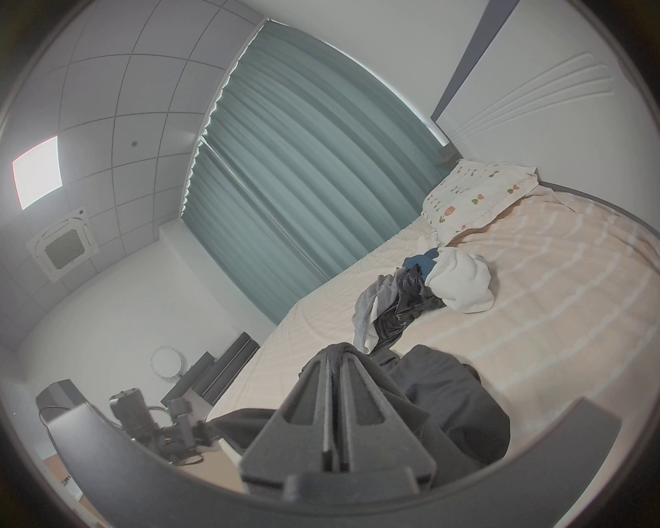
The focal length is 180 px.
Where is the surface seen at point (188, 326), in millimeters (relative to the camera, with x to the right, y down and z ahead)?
(-2204, 980, 2267)

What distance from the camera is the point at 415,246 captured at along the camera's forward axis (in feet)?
2.562

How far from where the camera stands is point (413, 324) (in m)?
0.443

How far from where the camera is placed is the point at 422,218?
39.96 inches

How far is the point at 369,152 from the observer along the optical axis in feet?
4.346

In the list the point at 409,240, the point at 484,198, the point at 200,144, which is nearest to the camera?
the point at 484,198

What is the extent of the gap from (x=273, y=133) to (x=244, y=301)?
2585 millimetres

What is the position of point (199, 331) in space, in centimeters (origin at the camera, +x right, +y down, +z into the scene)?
(-205.6, 105.7, 233.5)

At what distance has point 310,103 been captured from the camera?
49.47 inches

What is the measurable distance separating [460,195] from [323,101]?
143.6 centimetres

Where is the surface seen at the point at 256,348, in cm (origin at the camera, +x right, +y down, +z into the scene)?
(-118.5, 137.7, 262.7)

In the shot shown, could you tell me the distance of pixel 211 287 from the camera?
264.5 centimetres

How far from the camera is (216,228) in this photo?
96.20 inches

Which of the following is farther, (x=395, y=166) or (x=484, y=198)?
(x=395, y=166)

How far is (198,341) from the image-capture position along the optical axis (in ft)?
7.443

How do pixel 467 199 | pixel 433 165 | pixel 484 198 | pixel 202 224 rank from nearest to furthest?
pixel 484 198 < pixel 467 199 < pixel 433 165 < pixel 202 224

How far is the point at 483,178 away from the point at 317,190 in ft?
4.587

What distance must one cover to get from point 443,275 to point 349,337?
0.401 meters

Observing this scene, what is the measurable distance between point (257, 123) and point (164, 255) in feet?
8.489

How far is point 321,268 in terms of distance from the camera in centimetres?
208.0

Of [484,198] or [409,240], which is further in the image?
[409,240]

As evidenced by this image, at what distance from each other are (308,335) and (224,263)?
8.211 feet

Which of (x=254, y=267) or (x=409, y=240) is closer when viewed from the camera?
(x=409, y=240)
